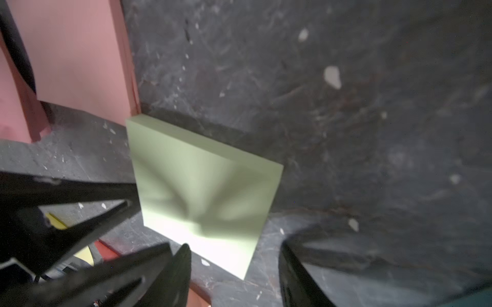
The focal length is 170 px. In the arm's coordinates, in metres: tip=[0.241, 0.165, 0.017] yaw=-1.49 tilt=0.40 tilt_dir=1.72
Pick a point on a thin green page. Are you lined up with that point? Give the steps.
Thin green page: at (207, 187)
Spot straight below the gripper: (239, 249)
Error right in the image ≈ -0.017 m
Error up in the image ≈ 0.036 m
Image right, in the arm's axes = (cos(yaw), sin(yaw)) = (cos(-1.49), sin(-1.49)) = (0.081, -0.997)
Image up, in the arm's axes = (-sin(yaw), cos(yaw)) = (0.997, 0.081)
Move = error right · image right + error up · image up = -0.017 · (0.081, -0.997) + 0.036 · (0.997, 0.081) = (0.035, 0.020) m
Target = tip + move = (0.241, 0.165) + (0.035, 0.020) = (0.276, 0.185) m
Length of the move = √(0.035² + 0.020²) = 0.040 m
Lined up (within 0.02 m)? 0.040 ≥ 0.02, so no
